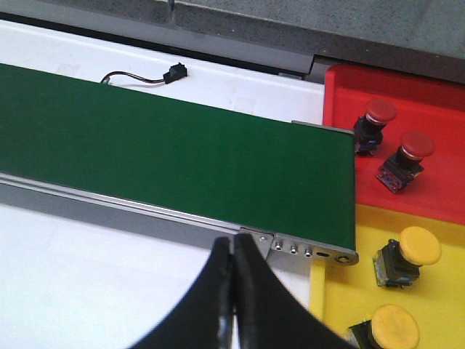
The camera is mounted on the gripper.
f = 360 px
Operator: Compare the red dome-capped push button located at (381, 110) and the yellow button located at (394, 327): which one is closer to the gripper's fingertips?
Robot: yellow button
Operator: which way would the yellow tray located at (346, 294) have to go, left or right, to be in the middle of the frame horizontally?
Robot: left
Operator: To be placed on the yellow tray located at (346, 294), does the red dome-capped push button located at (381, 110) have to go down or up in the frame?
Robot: down
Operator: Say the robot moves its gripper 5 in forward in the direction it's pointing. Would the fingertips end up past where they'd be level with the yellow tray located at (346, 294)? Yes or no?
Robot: No
